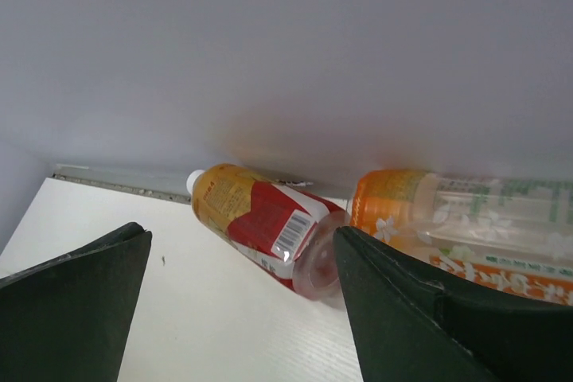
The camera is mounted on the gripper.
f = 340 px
the bottle at (274, 222) distance along gripper axis: 5.1 cm
fingertip-to-bottle at (274, 222) lateral offset: 2.2 cm to the right
